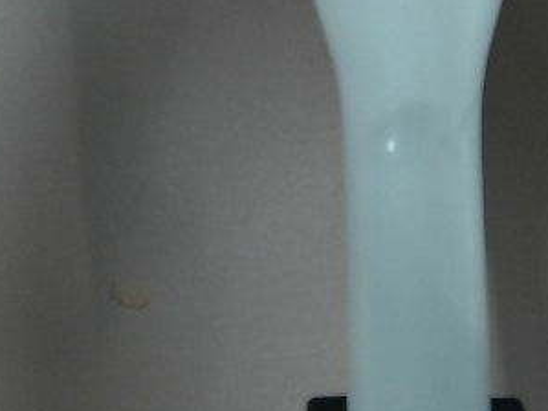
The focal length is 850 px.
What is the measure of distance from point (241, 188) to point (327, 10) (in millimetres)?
76

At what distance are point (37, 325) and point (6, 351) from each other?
0.012 metres

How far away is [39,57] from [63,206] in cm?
3.7

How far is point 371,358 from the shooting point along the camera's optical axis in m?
0.141

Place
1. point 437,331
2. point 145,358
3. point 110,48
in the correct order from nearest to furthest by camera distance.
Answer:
point 437,331, point 110,48, point 145,358

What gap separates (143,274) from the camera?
0.730 ft

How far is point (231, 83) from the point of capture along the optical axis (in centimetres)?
20.4

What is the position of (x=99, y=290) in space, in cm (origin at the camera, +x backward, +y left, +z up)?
(-22.5, 4.4, -2.2)

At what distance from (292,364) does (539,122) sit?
8.9cm

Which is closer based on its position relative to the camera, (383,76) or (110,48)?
(383,76)

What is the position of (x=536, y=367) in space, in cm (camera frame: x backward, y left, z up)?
(-21.6, -6.7, -4.2)

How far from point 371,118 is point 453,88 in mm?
15

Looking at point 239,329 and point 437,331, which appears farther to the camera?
point 239,329

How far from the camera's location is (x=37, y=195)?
0.220m

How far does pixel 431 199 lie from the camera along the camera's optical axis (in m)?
0.138

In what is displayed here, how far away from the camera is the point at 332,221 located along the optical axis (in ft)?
0.694

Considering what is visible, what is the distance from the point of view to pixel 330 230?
0.212 metres

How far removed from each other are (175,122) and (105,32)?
2.7 cm

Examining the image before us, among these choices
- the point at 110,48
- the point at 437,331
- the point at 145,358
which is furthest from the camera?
the point at 145,358

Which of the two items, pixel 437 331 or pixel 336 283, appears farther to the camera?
pixel 336 283

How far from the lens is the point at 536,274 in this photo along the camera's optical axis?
0.682 feet

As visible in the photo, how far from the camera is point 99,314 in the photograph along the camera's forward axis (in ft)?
0.747

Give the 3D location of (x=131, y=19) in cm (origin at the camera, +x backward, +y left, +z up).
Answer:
(-20.3, 3.4, 4.4)
